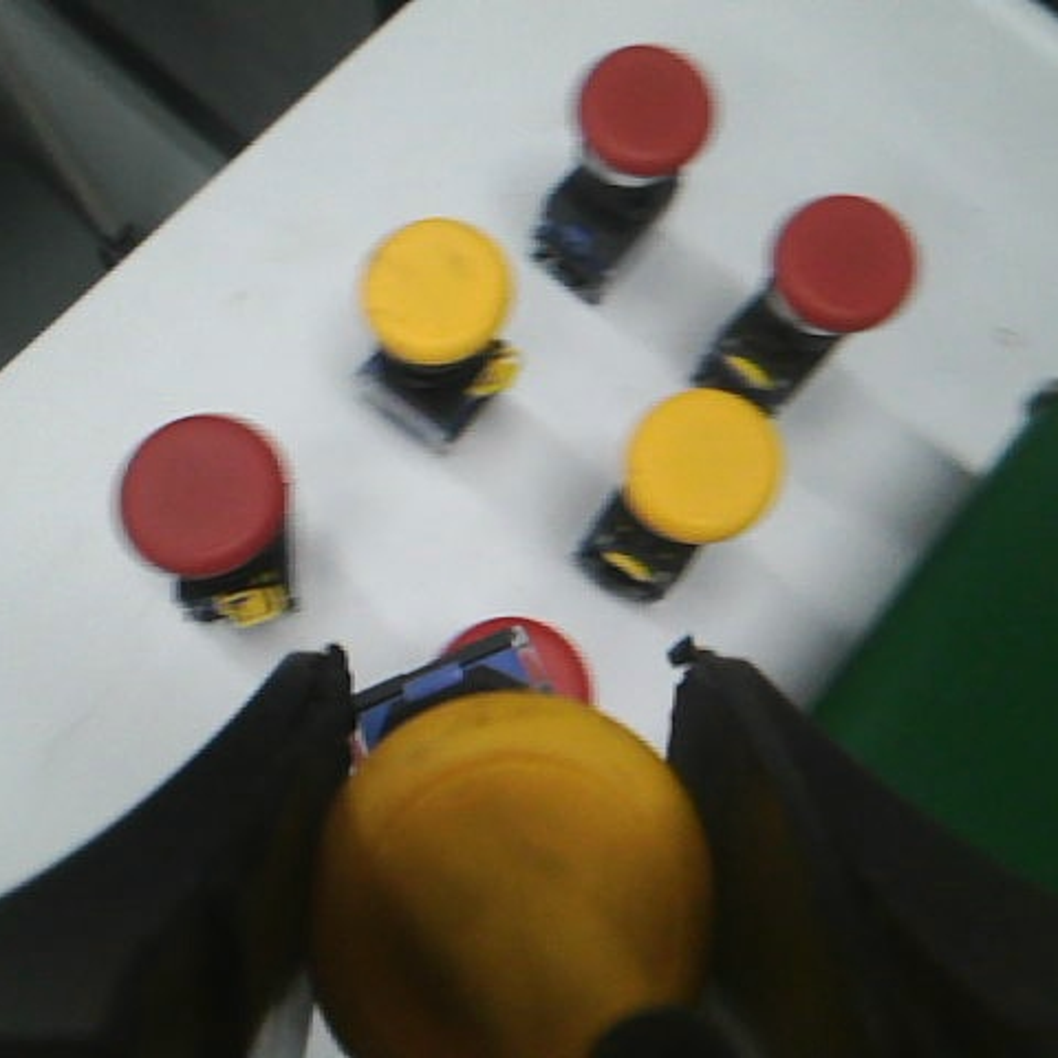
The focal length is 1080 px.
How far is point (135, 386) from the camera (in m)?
0.33
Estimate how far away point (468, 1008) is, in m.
0.09
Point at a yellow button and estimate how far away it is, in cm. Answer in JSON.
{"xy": [435, 276], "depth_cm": 26.4}
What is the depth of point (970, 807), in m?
0.24
